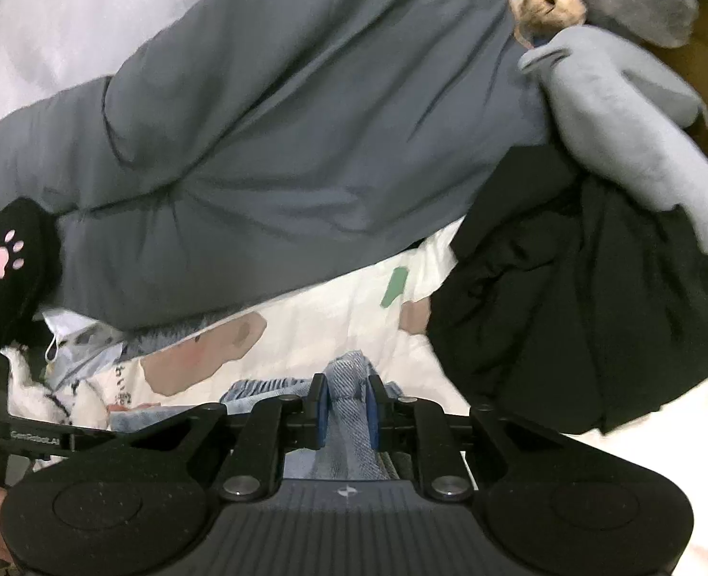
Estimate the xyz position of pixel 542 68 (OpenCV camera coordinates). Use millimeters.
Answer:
(186, -217, 270)

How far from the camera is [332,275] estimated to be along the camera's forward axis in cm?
46.9

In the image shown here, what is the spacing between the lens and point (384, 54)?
12.63 inches

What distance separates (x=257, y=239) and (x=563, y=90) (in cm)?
38.1

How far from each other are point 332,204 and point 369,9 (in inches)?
9.14

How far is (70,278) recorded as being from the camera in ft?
1.522

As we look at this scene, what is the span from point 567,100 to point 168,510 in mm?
365

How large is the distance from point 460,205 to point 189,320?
1.396 ft

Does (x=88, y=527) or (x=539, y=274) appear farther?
(x=539, y=274)

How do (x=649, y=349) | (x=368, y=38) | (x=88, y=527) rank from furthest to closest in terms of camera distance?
(x=368, y=38), (x=649, y=349), (x=88, y=527)

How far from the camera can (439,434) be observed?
0.264 feet

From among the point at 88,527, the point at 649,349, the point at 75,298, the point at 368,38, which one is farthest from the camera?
the point at 75,298

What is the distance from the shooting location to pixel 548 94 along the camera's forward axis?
11.72 inches

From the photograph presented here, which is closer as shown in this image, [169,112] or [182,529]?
[182,529]

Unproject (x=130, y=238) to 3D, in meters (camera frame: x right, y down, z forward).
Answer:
(-0.322, -0.075, 0.447)

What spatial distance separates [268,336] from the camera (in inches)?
17.15

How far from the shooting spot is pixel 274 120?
1.205ft

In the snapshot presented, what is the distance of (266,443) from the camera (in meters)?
0.074

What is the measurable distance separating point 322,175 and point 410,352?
0.217 m

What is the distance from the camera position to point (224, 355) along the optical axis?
437mm

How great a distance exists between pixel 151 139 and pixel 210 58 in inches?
4.99

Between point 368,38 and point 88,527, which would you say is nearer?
point 88,527

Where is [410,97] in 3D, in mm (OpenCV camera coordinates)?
(59, -199, 336)
